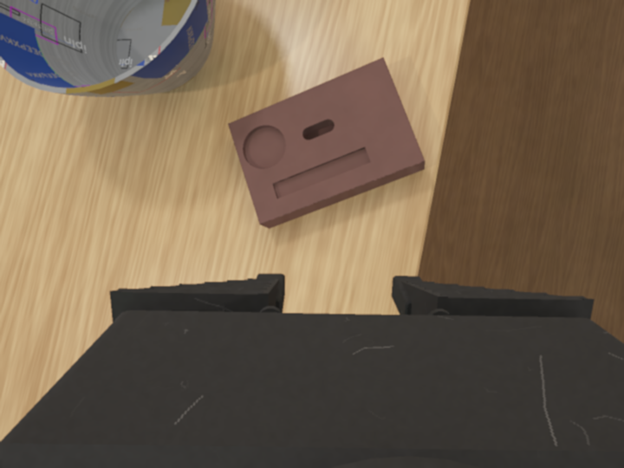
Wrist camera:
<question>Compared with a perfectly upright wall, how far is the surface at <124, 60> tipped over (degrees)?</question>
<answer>90 degrees</answer>
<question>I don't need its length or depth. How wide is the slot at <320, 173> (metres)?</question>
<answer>0.014 metres</answer>
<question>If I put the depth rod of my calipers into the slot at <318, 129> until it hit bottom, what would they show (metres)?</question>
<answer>0.015 metres</answer>
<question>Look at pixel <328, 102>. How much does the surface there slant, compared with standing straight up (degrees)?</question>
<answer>90 degrees</answer>
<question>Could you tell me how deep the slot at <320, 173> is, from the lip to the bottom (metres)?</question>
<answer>0.004 metres</answer>
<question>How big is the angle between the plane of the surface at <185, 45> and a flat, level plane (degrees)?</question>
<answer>69 degrees</answer>
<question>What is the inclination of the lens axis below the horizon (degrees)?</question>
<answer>76 degrees</answer>
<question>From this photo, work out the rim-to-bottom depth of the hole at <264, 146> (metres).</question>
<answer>0.006 metres</answer>
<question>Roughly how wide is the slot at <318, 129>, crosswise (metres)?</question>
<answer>0.011 metres</answer>
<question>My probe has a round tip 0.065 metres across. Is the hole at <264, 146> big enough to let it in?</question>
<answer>no</answer>
